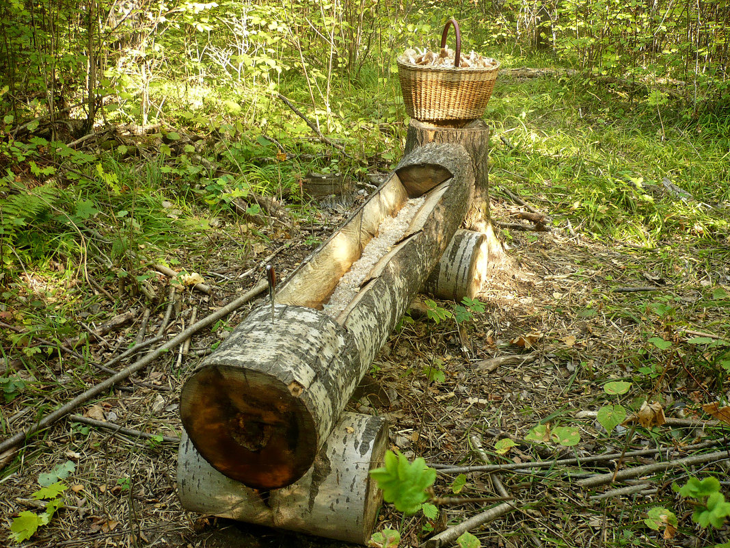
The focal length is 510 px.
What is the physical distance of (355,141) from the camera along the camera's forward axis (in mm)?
4738

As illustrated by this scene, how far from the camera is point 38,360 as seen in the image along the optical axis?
8.80 ft

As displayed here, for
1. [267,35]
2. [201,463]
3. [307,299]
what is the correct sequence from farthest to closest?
[267,35]
[307,299]
[201,463]

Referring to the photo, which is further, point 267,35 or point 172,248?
point 267,35

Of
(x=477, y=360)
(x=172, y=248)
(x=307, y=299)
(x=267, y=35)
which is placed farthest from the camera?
(x=267, y=35)

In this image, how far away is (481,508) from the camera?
6.46 feet

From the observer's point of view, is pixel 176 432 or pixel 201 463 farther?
pixel 176 432

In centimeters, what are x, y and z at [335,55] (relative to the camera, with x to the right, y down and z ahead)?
(-36, -270, 635)

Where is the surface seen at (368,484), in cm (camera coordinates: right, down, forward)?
(1, 73, 179)

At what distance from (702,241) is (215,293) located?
3.52 m

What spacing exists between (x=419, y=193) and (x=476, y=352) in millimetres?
1082

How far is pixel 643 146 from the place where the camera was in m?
5.07

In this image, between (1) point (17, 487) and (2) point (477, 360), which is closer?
(1) point (17, 487)

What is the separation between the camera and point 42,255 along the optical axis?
10.6 ft

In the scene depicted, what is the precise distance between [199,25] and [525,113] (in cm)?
335

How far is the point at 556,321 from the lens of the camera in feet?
10.4

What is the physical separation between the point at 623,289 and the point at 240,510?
273 centimetres

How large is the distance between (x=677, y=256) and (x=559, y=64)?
440 cm

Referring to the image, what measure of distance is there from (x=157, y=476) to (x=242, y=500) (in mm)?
574

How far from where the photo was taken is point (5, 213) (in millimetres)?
3037

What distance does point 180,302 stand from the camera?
314 centimetres

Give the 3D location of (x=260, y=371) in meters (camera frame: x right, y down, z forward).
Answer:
(-0.30, 0.28, 1.50)

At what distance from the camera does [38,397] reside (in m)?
2.52
